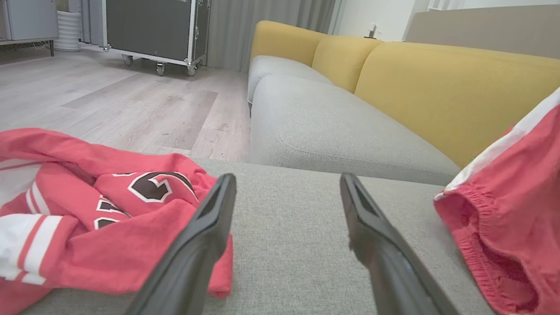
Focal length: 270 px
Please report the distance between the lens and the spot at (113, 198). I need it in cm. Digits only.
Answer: 20.3
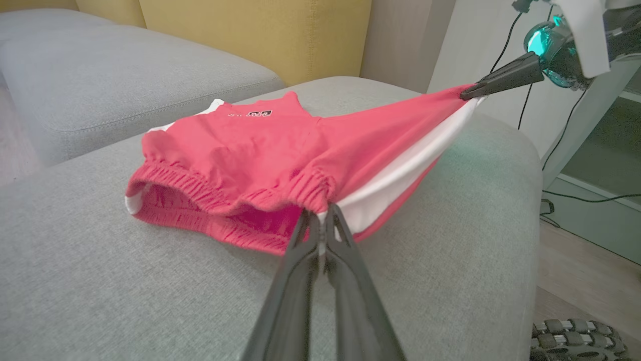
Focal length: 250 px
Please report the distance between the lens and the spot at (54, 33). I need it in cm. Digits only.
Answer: 86.6
